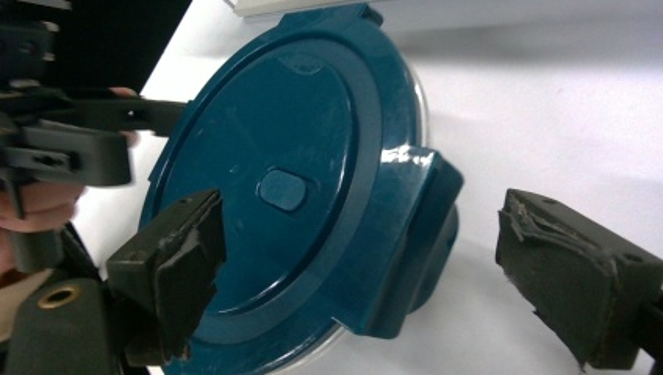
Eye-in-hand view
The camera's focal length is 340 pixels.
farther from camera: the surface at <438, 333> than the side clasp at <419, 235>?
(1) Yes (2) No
1

